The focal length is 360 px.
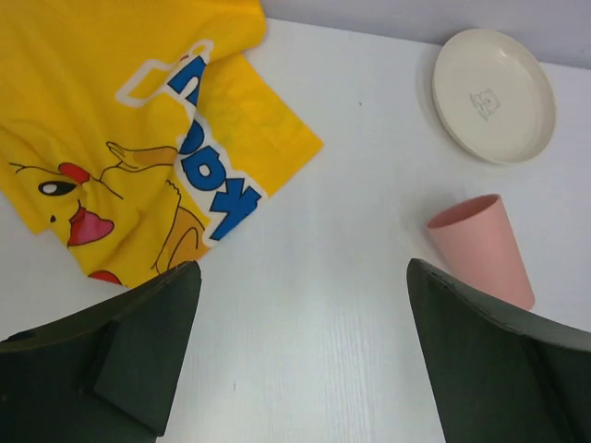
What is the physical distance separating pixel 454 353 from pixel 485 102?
0.502 metres

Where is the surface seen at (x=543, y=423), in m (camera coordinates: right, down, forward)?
(0.046, 0.038, 0.067)

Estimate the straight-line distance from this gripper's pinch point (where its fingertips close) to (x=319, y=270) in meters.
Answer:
0.253

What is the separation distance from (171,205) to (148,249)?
0.052 meters

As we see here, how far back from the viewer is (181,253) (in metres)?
0.366

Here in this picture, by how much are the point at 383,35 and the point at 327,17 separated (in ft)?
0.285

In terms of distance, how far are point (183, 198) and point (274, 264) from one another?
0.117 metres

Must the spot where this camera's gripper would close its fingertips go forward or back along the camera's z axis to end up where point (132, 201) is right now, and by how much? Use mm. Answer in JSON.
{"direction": "forward", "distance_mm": 182}

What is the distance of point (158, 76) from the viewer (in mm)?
388

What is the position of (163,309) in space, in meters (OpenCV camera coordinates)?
(-0.043, 0.027, 0.112)

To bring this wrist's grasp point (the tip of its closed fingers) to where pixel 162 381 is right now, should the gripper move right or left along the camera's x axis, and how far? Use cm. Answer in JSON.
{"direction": "left", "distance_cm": 4.4}

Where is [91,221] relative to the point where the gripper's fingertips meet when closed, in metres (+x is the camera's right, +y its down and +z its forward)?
(-0.185, -0.020, 0.167)

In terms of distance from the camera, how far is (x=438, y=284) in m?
0.115

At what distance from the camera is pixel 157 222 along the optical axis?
0.357 meters

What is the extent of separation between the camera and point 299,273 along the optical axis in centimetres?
39.3

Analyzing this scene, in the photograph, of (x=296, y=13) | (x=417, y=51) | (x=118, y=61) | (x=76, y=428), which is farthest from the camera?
(x=417, y=51)

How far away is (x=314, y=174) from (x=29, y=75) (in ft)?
0.972

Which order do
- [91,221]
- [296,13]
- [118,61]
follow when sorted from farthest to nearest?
[296,13], [118,61], [91,221]

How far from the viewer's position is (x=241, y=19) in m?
0.405

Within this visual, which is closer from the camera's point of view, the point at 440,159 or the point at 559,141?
the point at 440,159

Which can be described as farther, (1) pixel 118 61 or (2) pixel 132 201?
(1) pixel 118 61

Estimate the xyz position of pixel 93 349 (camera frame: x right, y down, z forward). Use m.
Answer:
(-0.044, 0.027, 0.076)

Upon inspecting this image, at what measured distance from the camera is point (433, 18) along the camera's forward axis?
47.3 cm

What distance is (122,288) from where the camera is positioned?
1.136ft

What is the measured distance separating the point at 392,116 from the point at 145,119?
0.970 ft

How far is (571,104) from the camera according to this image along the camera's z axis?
1.809 feet

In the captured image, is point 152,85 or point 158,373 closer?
point 158,373
